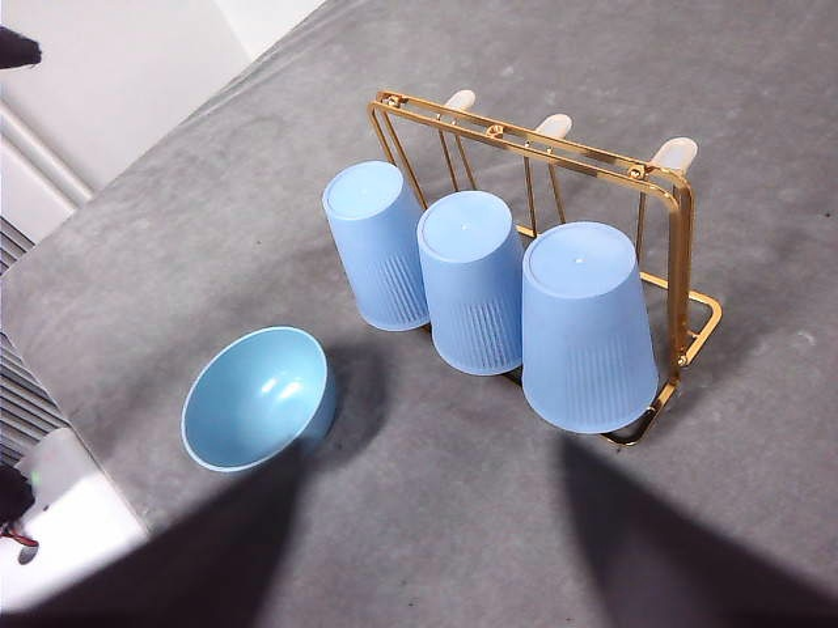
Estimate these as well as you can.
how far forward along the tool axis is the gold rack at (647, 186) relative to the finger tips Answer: 18 centimetres
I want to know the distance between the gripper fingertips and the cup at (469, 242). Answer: 23 centimetres
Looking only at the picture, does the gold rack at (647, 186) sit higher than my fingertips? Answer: Yes
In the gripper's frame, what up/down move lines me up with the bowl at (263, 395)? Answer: 17 centimetres down
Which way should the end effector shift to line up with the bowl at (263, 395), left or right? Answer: Left
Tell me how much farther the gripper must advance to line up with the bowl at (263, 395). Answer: 33 centimetres
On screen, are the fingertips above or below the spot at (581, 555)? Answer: Above
